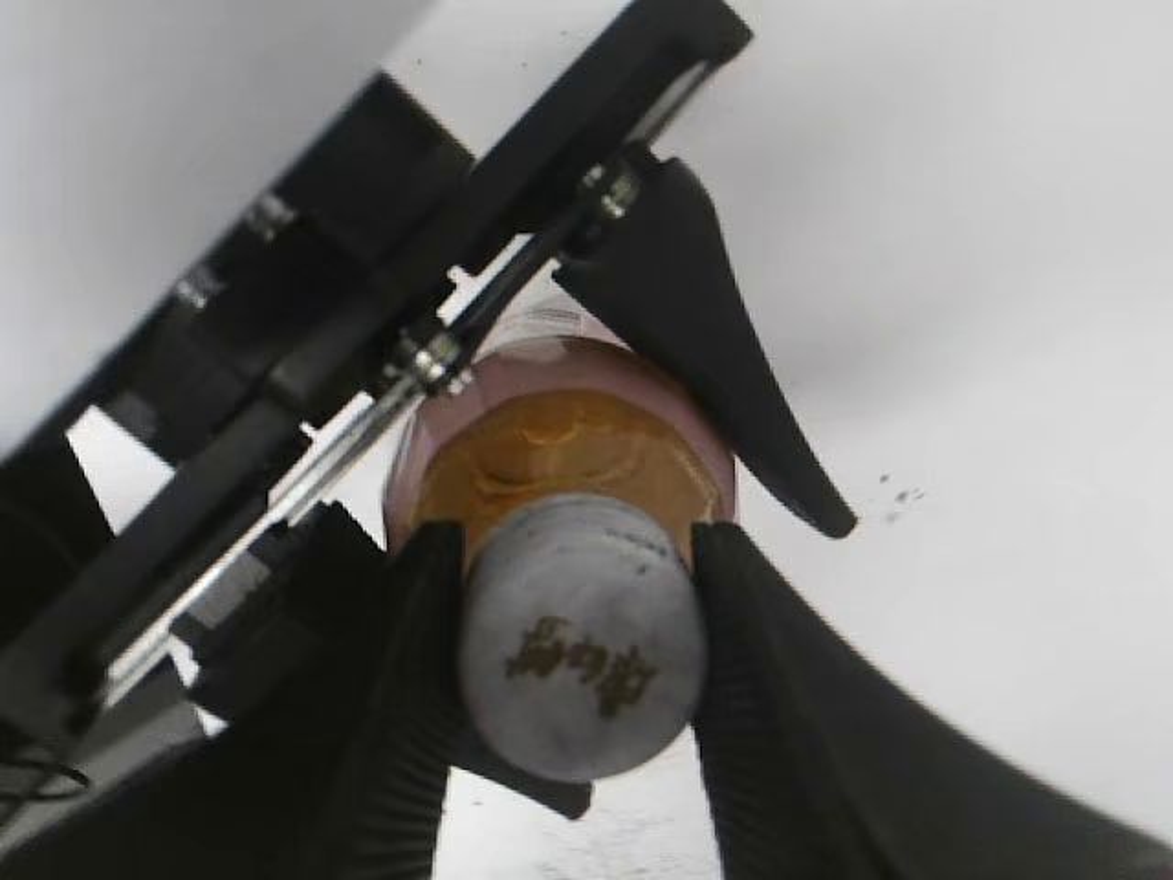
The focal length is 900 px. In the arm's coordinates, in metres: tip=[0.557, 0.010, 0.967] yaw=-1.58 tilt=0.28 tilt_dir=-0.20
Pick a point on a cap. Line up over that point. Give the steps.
Cap: at (581, 642)
Spot straight below the gripper: (582, 595)
Offset right in the image ≈ -0.002 m
Offset up in the image ≈ 0.004 m
Image right, in the arm's axes = (cos(yaw), sin(yaw)) = (cos(-1.58), sin(-1.58)) = (-0.009, -1.000)
Image up, in the arm's axes = (-sin(yaw), cos(yaw)) = (1.000, -0.009)
Move = offset right × image right + offset up × image up = -0.002 × (-0.009, -1.000) + 0.004 × (1.000, -0.009) = (0.004, 0.002) m
Goal = tip + move = (0.557, 0.010) + (0.004, 0.002) = (0.561, 0.012) m
Distance to move = √(0.004² + 0.002²) = 0.004 m
Lined up before the move (within 0.02 m)? 0.004 < 0.02, so yes
